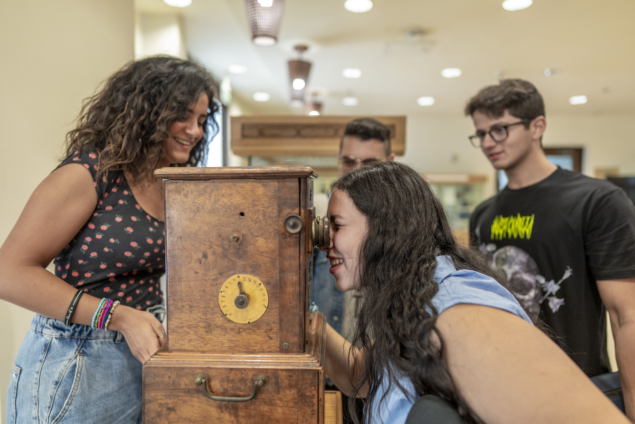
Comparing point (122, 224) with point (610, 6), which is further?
point (610, 6)

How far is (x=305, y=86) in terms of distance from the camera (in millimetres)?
3889

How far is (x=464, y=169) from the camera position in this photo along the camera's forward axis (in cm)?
724

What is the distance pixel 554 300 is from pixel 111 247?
149cm

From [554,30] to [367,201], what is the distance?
335 cm

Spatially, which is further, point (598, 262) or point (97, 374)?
point (598, 262)

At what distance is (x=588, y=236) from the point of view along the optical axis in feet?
4.69

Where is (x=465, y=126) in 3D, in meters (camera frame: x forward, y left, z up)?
(7.23, -2.61, 1.52)

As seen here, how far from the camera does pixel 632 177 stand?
19.1 feet

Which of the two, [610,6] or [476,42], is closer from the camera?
[610,6]

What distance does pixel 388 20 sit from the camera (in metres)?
3.20

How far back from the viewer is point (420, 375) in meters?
0.75

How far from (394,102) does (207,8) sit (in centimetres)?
363

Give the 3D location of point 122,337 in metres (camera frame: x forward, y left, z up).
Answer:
(1.08, 0.52, -0.33)

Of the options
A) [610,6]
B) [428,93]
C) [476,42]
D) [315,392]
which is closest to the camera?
[315,392]

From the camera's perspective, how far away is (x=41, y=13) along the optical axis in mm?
1460

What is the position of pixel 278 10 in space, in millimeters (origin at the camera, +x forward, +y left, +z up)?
(2381, 228, 1172)

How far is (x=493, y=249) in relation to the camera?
176cm

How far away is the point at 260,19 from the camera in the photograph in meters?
2.40

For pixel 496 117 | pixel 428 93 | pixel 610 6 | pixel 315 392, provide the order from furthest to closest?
pixel 428 93 > pixel 610 6 > pixel 496 117 > pixel 315 392

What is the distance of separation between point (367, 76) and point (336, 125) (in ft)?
8.55

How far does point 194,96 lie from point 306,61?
255 cm

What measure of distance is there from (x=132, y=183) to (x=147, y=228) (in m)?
0.14
